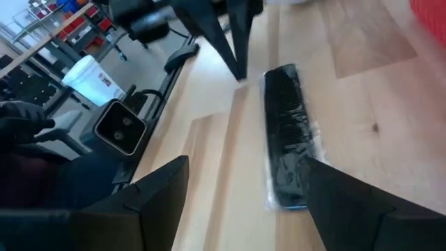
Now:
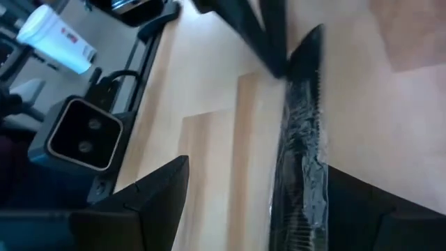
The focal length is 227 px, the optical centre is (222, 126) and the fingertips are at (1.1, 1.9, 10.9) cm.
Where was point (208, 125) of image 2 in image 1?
[209, 124]
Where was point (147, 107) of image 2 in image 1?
[166, 116]
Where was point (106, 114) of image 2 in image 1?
[135, 115]
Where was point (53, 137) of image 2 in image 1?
[98, 124]
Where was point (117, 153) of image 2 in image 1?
[140, 146]
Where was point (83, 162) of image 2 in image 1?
[116, 146]
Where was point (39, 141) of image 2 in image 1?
[88, 127]
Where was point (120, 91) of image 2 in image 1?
[147, 104]
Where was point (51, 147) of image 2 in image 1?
[97, 131]
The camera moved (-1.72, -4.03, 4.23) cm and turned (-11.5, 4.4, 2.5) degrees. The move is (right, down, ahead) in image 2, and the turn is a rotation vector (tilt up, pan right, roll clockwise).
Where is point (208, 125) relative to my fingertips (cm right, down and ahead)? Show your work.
Same point in image 1: (209, 124)
Lens distortion: small
Without the rotation = (209, 124) rotated by (11.5, -4.4, -2.5) degrees = (190, 79)
Parallax in y = 79 − 125 = -46 px
Pixels from centre = 79 − 126 = -47 px
Depth = (focal length × move down − pixels from centre × move ahead) / parallax = (227 × (-4.03) − (-47) × 4.23) / (-46) = (-914.81 − (-198.81)) / (-46) = -716 / (-46) = 15.6 cm
Right of the camera = (x − centre x) × depth / focal length = (208 − 222) × 15.6 / 227 = -1.0 cm
Down from the camera = (y − centre y) × depth / focal length = (125 − 126) × 15.6 / 227 = -0.1 cm
From the fingertips = (right, down, depth) − fingertips = (-1.0, -0.1, 15.6) − (1.1, 1.9, 10.9) = (-2.1, -2.0, 4.7) cm
Between the fingers? no
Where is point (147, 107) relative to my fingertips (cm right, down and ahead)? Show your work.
Same point in image 1: (166, 116)
Lens distortion: small
Without the rotation = (166, 116) rotated by (11.5, -4.4, -2.5) degrees = (144, 72)
Parallax in y = 72 − 107 = -35 px
Pixels from centre = 72 − 126 = -54 px
Depth = (focal length × move down − pixels from centre × move ahead) / parallax = (227 × (-4.03) − (-54) × 4.23) / (-35) = (-914.81 − (-228.42)) / (-35) = -686.39 / (-35) = 19.6 cm
Right of the camera = (x − centre x) × depth / focal length = (147 − 222) × 19.6 / 227 = -6.5 cm
Down from the camera = (y − centre y) × depth / focal length = (107 − 126) × 19.6 / 227 = -1.6 cm
From the fingertips = (right, down, depth) − fingertips = (-6.5, -1.6, 19.6) − (1.1, 1.9, 10.9) = (-7.6, -3.5, 8.7) cm
Between the fingers? no
